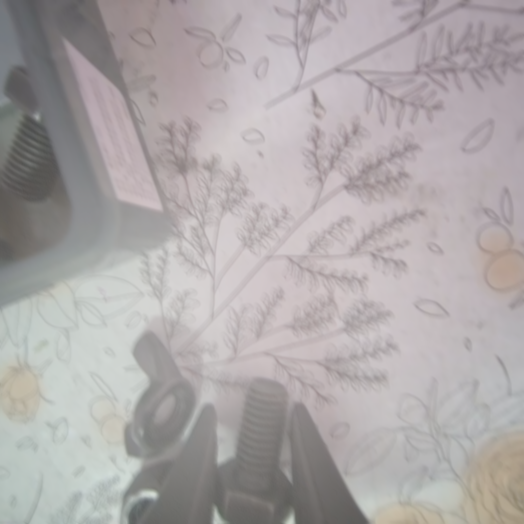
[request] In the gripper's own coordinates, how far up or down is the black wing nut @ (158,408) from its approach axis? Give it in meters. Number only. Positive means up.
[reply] 0.008
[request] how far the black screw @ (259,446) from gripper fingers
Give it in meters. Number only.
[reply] 0.007
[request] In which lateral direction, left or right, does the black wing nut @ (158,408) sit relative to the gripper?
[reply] left
